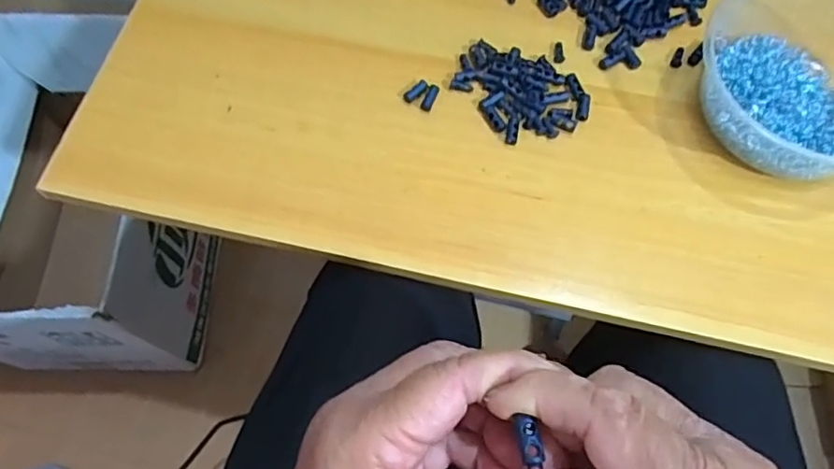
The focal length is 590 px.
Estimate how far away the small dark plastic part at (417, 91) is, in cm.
40.9
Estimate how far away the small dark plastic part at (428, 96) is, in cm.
40.7
